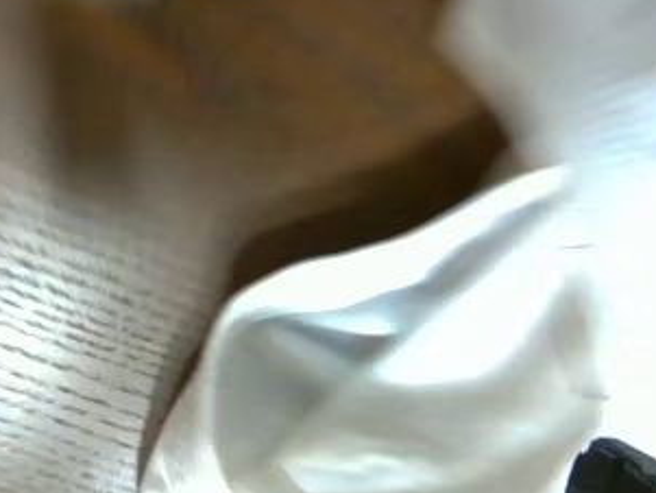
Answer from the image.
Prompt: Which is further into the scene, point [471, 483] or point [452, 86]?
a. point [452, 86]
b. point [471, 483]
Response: b

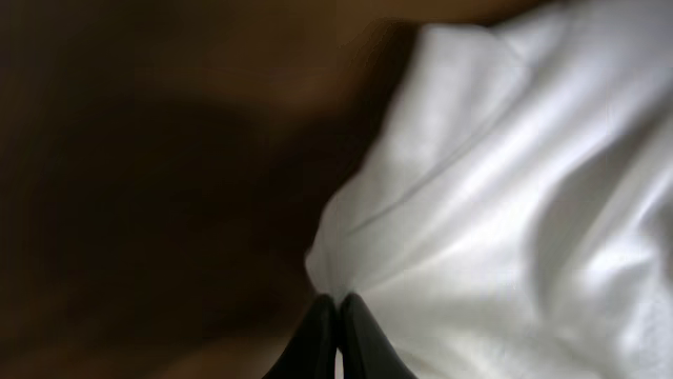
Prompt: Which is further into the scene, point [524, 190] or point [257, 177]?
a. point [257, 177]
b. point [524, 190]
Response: b

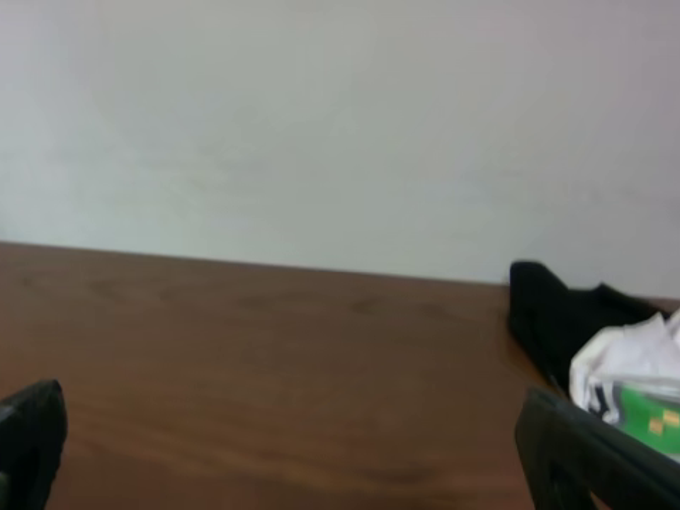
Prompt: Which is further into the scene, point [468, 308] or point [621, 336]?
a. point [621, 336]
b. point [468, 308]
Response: b

